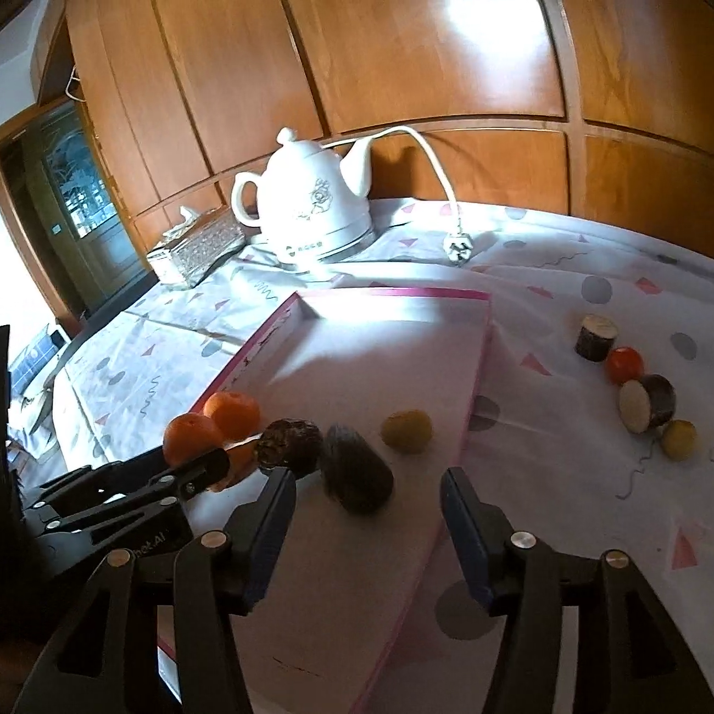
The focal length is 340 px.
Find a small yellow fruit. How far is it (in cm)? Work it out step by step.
Pixel: (406, 431)
Edges: (380, 432), (433, 432)
Apparent size = 433 - 380 = 53 px
True size ≈ 3.0 cm
Depth = focal length * true size / apparent size = 340 * 3.0 / 53 = 19.2 cm
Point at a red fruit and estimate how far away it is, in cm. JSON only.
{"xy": [625, 364], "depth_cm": 18.7}
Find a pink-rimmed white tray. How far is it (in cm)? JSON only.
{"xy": [470, 378], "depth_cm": 22.5}
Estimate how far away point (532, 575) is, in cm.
6.1
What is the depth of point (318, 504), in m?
0.18
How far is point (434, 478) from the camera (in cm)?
18.0
